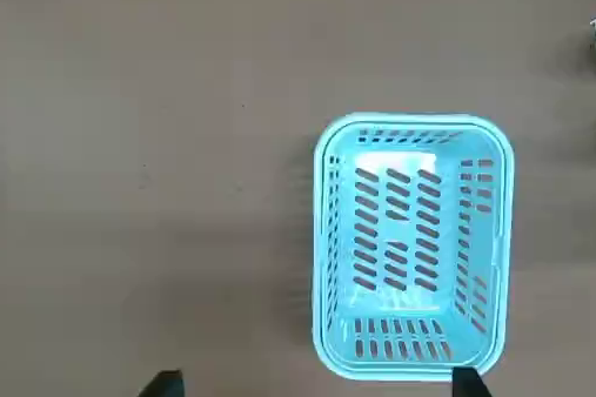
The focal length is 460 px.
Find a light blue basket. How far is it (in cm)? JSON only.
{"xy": [414, 187], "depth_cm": 60.3}
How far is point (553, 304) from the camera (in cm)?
62.1
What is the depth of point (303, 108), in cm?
59.7
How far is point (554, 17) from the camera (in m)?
0.589
